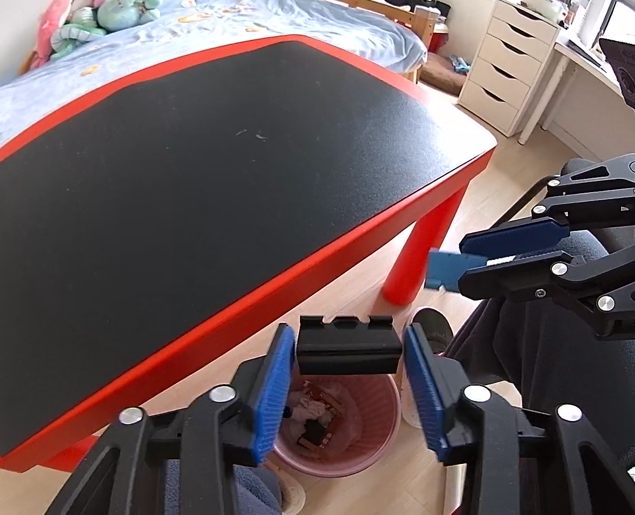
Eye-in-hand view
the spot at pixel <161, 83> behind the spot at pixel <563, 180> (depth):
26.8 centimeters
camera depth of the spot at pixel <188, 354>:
19.9 centimeters
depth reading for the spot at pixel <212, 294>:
21.7 centimeters
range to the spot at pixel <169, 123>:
33.8 centimeters
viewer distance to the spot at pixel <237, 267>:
23.2 centimeters
